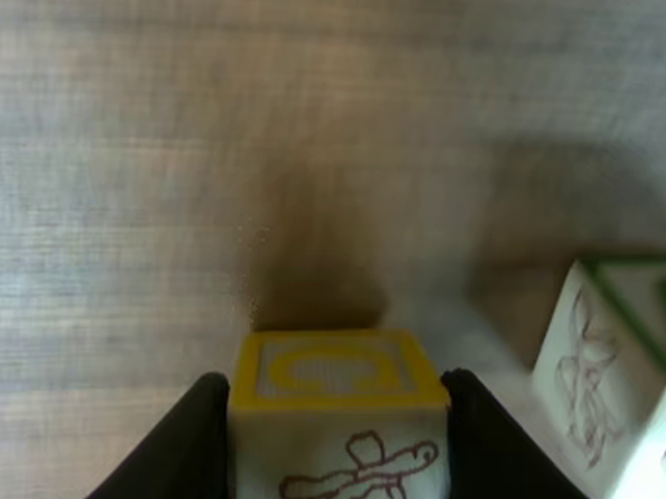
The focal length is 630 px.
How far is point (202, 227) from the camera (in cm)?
9.8
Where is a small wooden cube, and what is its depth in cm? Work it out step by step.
Pixel: (339, 403)
Edge pixels: (231, 430), (446, 430)
Apparent size = 446 − 231 = 215 px
True size ≈ 2.8 cm
Distance from the camera = focal length × true size / apparent size = 630 × 2.8 / 215 = 8.2 cm
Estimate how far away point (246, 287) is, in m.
0.10
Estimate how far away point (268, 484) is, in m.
0.08
